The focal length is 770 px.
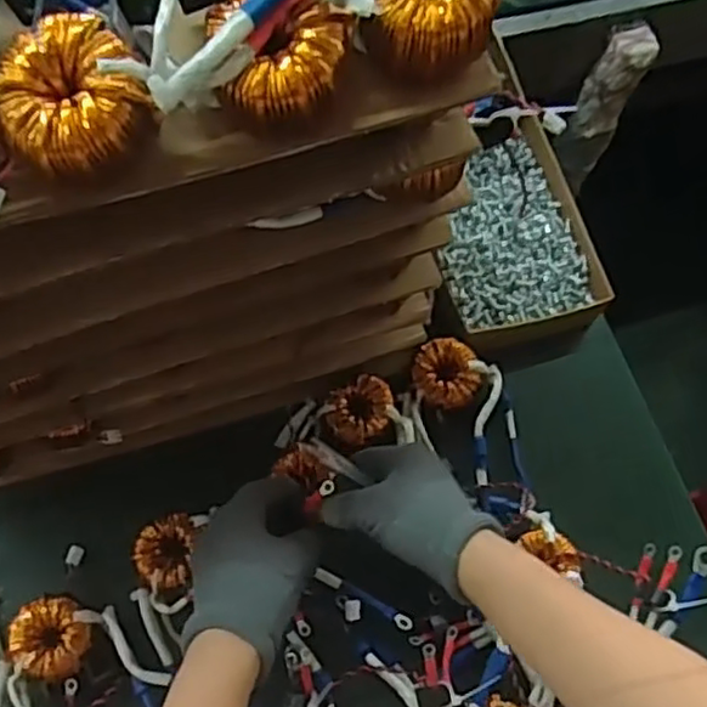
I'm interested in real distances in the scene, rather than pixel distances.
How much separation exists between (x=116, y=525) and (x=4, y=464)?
0.10 meters

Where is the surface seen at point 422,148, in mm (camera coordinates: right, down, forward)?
(36, -108, 421)

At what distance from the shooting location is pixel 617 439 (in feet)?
2.15

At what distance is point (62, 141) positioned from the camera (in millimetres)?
304

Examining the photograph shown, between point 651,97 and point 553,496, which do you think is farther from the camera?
point 651,97

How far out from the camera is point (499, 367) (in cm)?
65.0

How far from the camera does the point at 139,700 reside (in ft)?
1.74

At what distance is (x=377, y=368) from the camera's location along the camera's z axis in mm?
650

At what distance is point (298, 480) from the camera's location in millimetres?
562

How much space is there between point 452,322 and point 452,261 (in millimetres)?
57

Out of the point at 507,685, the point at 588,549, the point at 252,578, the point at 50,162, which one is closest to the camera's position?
the point at 50,162

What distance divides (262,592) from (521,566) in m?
0.15

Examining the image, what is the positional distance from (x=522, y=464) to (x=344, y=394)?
16.0cm

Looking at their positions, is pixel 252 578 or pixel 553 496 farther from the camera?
pixel 553 496

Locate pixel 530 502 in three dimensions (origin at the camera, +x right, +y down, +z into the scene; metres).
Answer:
(0.143, 0.121, 0.618)

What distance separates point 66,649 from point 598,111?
79.8 cm

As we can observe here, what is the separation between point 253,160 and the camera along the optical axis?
36.0 centimetres

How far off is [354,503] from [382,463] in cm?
3.3

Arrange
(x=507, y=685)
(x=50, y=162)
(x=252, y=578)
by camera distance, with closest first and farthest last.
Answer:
1. (x=50, y=162)
2. (x=252, y=578)
3. (x=507, y=685)

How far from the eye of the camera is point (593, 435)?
0.65m

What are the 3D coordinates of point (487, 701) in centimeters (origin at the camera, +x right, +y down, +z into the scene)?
(9.6, 24.9, 53.6)

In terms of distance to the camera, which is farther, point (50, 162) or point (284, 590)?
point (284, 590)

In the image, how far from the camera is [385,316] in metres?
0.58
